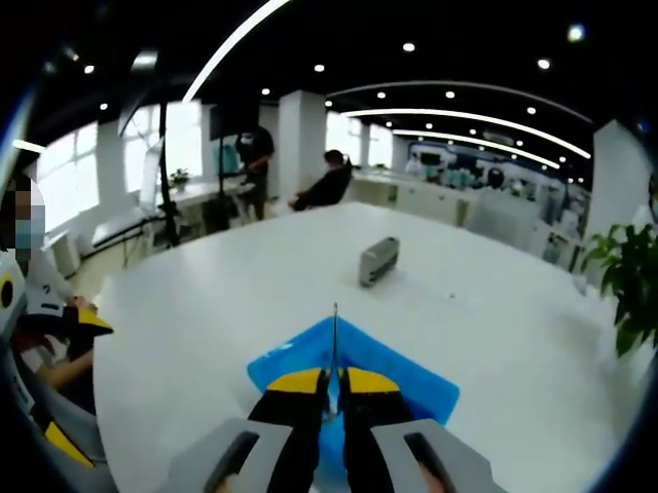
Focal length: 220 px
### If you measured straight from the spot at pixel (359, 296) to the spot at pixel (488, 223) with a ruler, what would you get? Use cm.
128.5 centimetres.

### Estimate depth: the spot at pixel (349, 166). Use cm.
177.5 centimetres.

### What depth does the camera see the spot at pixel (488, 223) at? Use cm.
114.8 centimetres.

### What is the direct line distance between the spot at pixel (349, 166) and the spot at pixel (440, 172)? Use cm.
346.3 centimetres.

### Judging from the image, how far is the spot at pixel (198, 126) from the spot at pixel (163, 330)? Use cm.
396.3 centimetres.

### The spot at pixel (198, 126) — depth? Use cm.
267.6 centimetres.

